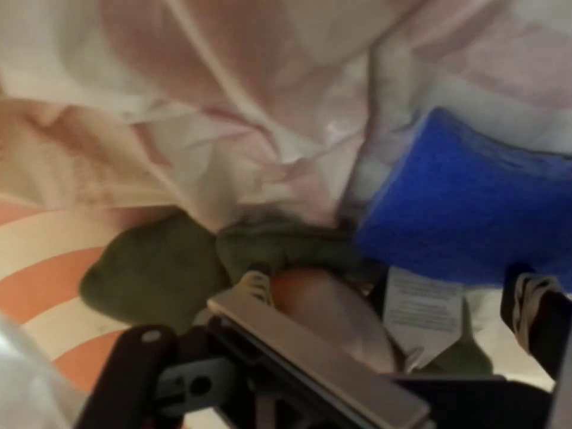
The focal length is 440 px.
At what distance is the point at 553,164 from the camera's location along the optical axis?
0.133m

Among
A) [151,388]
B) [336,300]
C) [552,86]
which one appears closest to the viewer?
[151,388]

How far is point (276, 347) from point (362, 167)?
78 millimetres

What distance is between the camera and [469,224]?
15.0 centimetres

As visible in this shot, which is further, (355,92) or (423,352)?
(423,352)

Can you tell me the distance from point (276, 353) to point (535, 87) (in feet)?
0.327

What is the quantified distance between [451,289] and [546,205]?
4.8 cm

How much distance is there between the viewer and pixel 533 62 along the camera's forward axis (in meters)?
0.113

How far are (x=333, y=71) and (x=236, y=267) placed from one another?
8.0 cm

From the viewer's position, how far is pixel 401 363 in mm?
152

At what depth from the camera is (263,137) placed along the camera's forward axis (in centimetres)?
13.6

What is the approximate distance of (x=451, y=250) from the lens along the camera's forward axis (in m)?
0.160

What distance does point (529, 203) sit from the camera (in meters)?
0.140

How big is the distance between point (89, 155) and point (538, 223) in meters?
0.155

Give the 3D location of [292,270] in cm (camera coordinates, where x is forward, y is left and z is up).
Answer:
(16.1, -0.3, -2.1)

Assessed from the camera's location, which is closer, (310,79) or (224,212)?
(310,79)

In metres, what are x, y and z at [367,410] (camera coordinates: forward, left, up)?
(0.073, -0.014, -0.033)

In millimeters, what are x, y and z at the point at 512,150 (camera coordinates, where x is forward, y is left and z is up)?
(134, -71, 20)

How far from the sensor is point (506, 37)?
0.110 m

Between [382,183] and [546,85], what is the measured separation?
5.8cm

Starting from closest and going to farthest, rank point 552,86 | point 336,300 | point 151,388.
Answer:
point 151,388, point 552,86, point 336,300

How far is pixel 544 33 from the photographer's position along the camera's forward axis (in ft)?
0.351

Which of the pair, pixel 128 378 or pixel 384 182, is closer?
pixel 128 378
